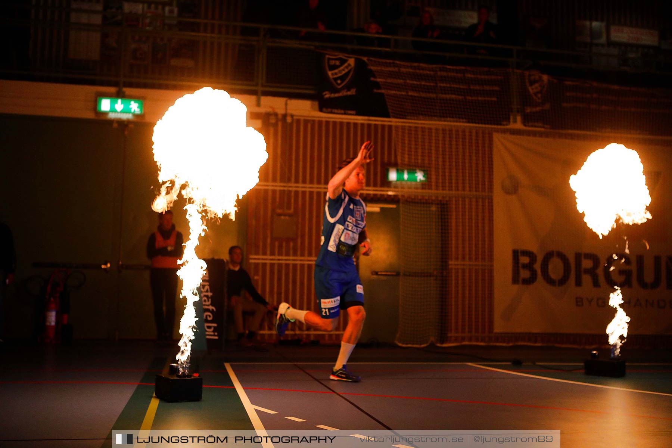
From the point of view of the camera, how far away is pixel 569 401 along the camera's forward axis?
546 cm

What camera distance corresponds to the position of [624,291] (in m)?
12.6

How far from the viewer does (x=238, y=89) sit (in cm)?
1213

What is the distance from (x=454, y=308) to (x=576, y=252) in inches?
106

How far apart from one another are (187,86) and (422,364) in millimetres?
7133

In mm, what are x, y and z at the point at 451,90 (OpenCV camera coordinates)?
(2276, -2637, 12586)

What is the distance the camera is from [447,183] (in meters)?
12.6

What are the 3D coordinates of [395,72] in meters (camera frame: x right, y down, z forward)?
(1.14, -2.87, 12.14)

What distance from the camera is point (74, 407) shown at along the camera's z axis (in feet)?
15.5

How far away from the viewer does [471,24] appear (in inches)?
538

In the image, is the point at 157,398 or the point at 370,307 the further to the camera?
the point at 370,307

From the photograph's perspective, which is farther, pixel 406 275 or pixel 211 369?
pixel 406 275

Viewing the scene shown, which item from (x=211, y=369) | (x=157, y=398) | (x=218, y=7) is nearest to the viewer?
(x=157, y=398)

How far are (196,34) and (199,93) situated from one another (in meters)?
6.67

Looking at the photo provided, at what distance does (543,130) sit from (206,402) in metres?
10.0

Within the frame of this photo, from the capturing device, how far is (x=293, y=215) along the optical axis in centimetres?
1191

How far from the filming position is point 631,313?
41.5ft

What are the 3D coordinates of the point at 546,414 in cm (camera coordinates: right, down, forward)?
(158, 143, 479)

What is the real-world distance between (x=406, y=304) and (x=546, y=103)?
4917 millimetres

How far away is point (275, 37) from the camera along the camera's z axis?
13.1 m

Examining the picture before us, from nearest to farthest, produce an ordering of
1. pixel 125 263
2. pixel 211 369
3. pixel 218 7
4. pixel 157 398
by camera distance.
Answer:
pixel 157 398 < pixel 211 369 < pixel 125 263 < pixel 218 7

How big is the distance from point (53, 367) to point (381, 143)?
7319mm
